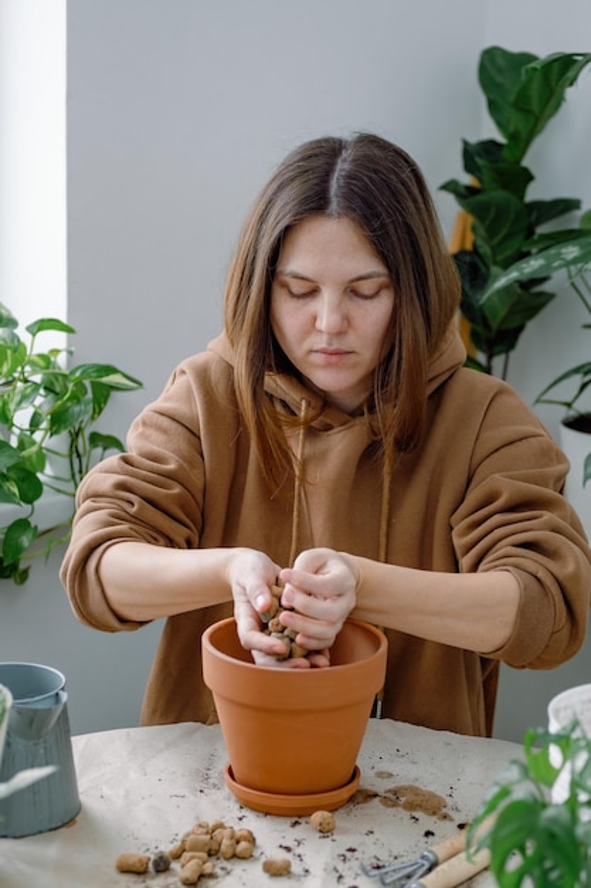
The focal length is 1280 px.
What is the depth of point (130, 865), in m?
1.111
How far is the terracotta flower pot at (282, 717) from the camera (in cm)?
123.2
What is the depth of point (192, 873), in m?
1.093
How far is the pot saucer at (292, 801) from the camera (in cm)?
124.3
